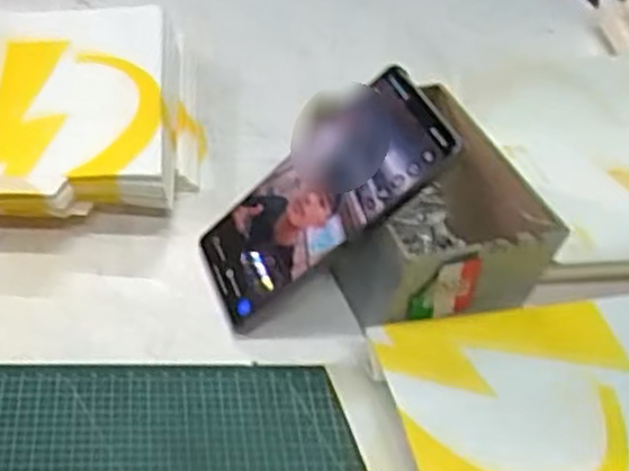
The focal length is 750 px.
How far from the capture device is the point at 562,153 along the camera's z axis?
57.8cm

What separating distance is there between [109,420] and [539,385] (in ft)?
0.735

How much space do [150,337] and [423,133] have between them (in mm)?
189

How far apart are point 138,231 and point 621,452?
294 mm

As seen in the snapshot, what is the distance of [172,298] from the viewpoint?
455 millimetres

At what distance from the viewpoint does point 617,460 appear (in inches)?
16.13

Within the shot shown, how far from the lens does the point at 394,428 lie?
0.418m

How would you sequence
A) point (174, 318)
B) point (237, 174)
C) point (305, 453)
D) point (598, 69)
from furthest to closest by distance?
1. point (598, 69)
2. point (237, 174)
3. point (174, 318)
4. point (305, 453)

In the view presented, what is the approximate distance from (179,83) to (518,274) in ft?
0.932

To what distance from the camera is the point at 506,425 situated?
0.408 metres

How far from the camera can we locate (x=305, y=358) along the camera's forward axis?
1.467ft

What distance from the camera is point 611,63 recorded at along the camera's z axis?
0.615 m

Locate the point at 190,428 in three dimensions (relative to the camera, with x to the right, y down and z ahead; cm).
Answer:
(-6.6, 10.2, 39.6)

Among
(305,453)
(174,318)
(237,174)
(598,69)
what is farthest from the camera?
(598,69)

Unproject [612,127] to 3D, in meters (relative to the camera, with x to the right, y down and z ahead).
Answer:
(0.209, -0.080, 0.598)

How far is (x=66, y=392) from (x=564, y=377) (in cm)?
26.2

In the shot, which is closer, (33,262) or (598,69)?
(33,262)

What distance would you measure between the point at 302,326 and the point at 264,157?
156mm

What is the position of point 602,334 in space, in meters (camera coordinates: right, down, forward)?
(0.150, 0.052, 0.449)

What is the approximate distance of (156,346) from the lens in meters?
0.427

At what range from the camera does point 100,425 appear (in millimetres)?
387

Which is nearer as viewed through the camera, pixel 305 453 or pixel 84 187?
pixel 305 453

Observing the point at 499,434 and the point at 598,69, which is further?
the point at 598,69
